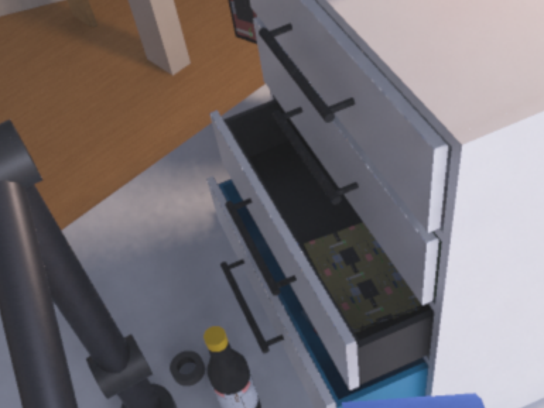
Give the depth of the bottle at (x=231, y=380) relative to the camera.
About 92.7 cm from the camera.
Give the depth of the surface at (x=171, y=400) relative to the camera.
About 104.5 cm from the camera.
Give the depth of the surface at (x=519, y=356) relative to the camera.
About 86.4 cm from the camera.
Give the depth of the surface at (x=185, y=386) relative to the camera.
About 109.4 cm from the camera.
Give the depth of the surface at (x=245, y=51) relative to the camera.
About 291.1 cm from the camera.
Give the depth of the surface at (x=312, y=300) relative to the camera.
About 78.6 cm from the camera.
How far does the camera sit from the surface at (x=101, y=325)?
The camera is 83.5 cm from the surface at (x=101, y=325).
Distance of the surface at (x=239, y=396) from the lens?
Roughly 95.8 cm from the viewpoint.
